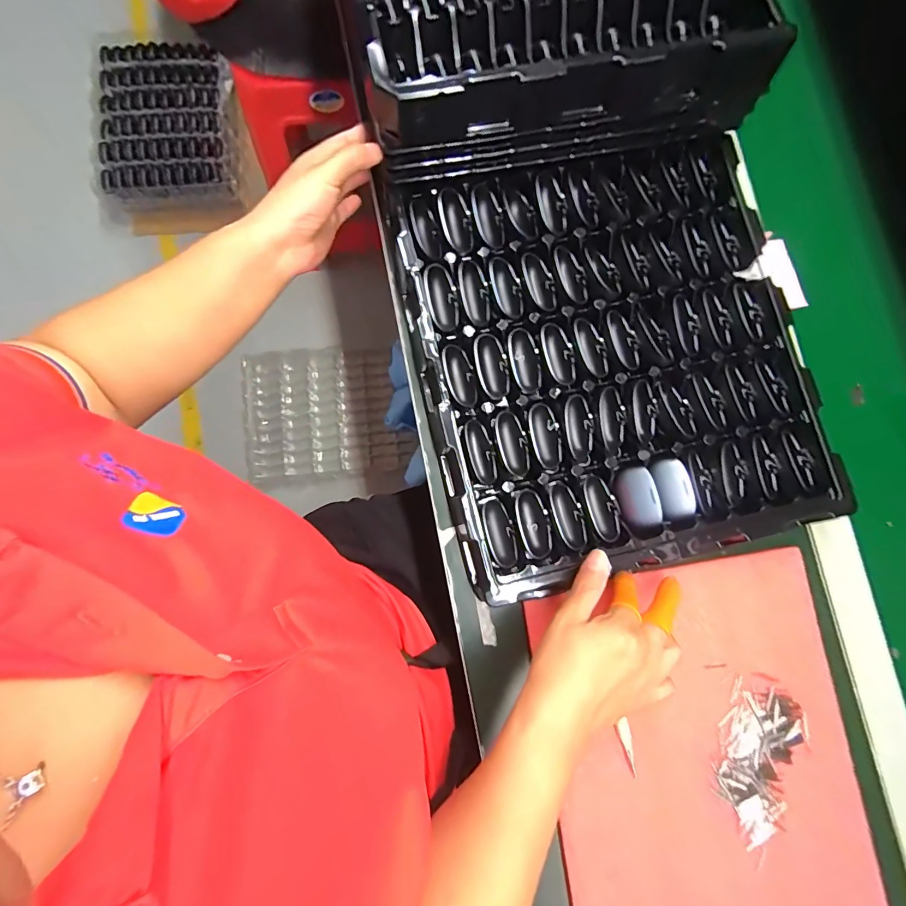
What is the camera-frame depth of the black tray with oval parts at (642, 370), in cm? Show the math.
Edge pixels: (560, 161), (661, 563)
Physical span across the view ≈ 37.8 cm
Apparent span = sqrt((661 - 560)^2 + (563 - 161)^2) = 414 px
Focal length ≈ 430 px
Depth = focal length * physical span / apparent span = 430 * 37.8 / 414 = 39.3 cm
